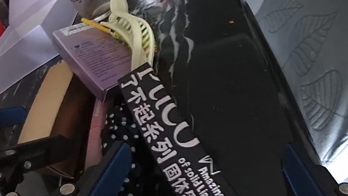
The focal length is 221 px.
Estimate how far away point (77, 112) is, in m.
0.15
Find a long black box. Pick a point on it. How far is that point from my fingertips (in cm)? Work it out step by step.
Where the fingertips would meet: pixel (208, 142), depth ≈ 12.9 cm
Long black box: pixel (183, 149), depth ≈ 10.5 cm
Ahead = object depth - fingertip depth = 10.5 - 12.9 = -2.4 cm
Right of the fingertips ≈ -1.3 cm
Down from the fingertips ≈ -0.3 cm
Distance = sqrt(ahead^2 + right^2 + down^2) = sqrt((-2.4)^2 + (-1.3)^2 + (-0.3)^2) = 2.7 cm
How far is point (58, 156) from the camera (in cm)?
11.8
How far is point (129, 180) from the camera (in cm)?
11.0
